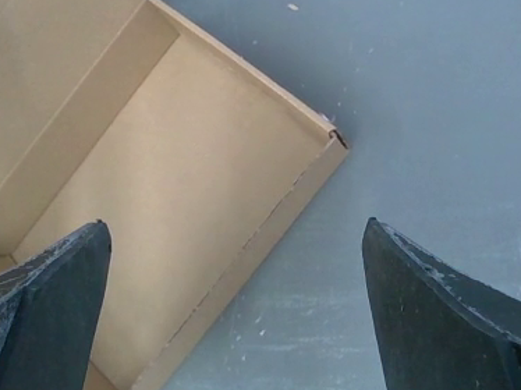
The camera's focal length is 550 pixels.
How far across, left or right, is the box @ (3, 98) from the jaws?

I'd say 17 centimeters left.

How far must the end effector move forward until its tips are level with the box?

About 20 centimeters along the axis.

